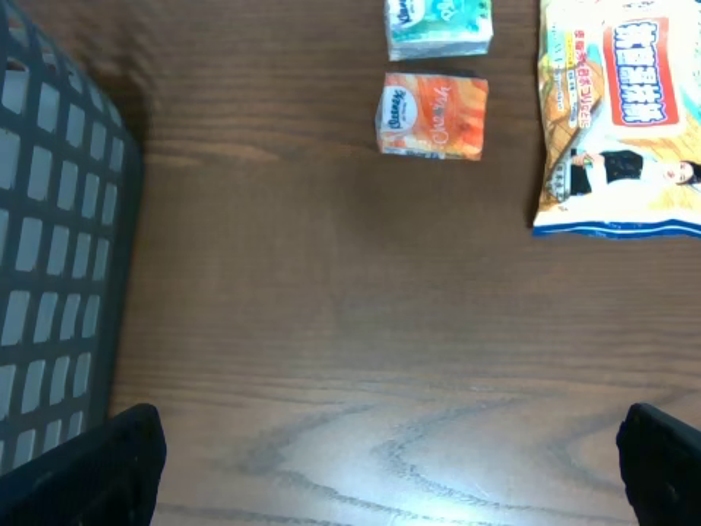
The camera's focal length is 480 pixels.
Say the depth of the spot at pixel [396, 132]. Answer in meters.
approx. 0.322 m
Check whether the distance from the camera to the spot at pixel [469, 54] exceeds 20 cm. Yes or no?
yes
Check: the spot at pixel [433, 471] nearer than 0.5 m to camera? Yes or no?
yes
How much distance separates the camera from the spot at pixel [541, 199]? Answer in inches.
approx. 12.2 in
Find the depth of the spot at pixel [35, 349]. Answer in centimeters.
approx. 25.4 cm
